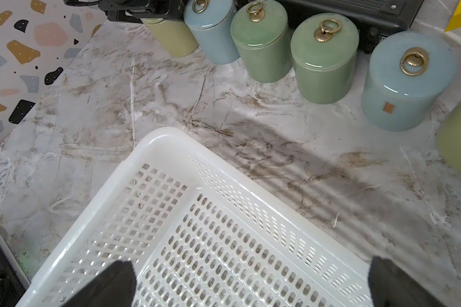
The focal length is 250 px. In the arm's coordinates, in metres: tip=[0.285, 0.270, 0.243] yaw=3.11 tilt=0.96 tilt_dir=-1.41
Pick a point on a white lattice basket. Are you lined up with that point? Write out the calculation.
White lattice basket: pixel (164, 136)
Where the gripper would land if it went straight down: (305, 269)
Offset right in the image ~ -0.137 m
Offset up in the image ~ 0.124 m
Image right, in the arm's axes = (cos(yaw), sin(yaw)) = (cos(3.11), sin(3.11)) = (-1.000, 0.032)
Image up, in the arm's axes = (-sin(yaw), cos(yaw)) = (-0.032, -1.000)
Move = offset right * image right + offset up * image up = -0.137 * (-1.000, 0.032) + 0.124 * (-0.032, -1.000) = (0.133, -0.128) m
Goal = tip + move = (0.285, 0.270) + (0.133, -0.128) = (0.418, 0.142) m
Distance to move = sqrt(0.133**2 + (-0.128)**2) = 0.185 m
Lined up (within 0.02 m)? 0.185 >= 0.02, so no
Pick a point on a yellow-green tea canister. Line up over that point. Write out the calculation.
Yellow-green tea canister: pixel (172, 35)
Where the gripper would land if it went straight down: (305, 269)
Offset right in the image ~ -0.188 m
Offset up in the image ~ 0.326 m
Image right, in the arm's axes = (cos(yaw), sin(yaw)) = (cos(3.11), sin(3.11)) = (-1.000, 0.032)
Image up, in the arm's axes = (-sin(yaw), cos(yaw)) = (-0.032, -1.000)
Move = offset right * image right + offset up * image up = -0.188 * (-1.000, 0.032) + 0.326 * (-0.032, -1.000) = (0.178, -0.332) m
Goal = tip + move = (0.285, 0.270) + (0.178, -0.332) = (0.463, -0.062) m
Distance to move = sqrt(0.178**2 + (-0.332)**2) = 0.377 m
Lined up before moving (within 0.02 m)? 0.377 >= 0.02, so no
